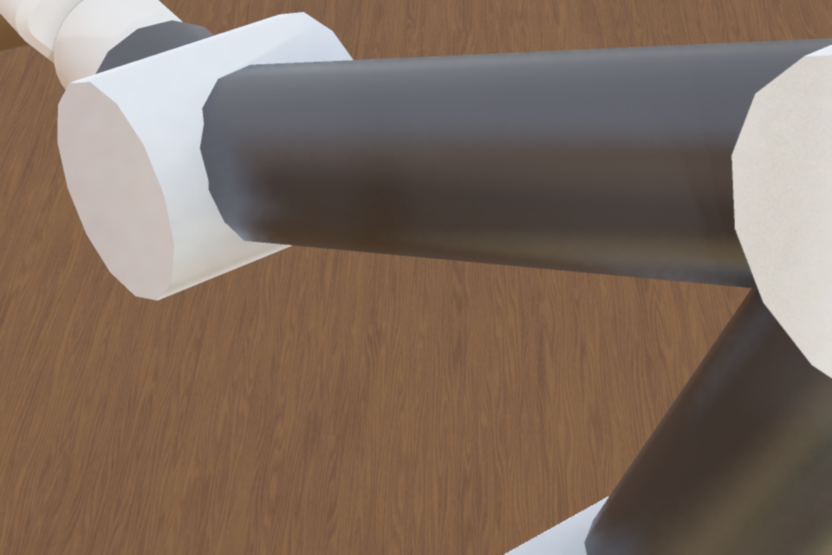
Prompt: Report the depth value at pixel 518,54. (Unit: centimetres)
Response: around 65 centimeters

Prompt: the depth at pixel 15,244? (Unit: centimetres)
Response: around 252 centimeters

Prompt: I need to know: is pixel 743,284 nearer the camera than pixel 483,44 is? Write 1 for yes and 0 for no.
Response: 1

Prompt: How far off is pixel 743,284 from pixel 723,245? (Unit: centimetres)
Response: around 2 centimeters

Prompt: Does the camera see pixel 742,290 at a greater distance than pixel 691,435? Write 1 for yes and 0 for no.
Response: 1

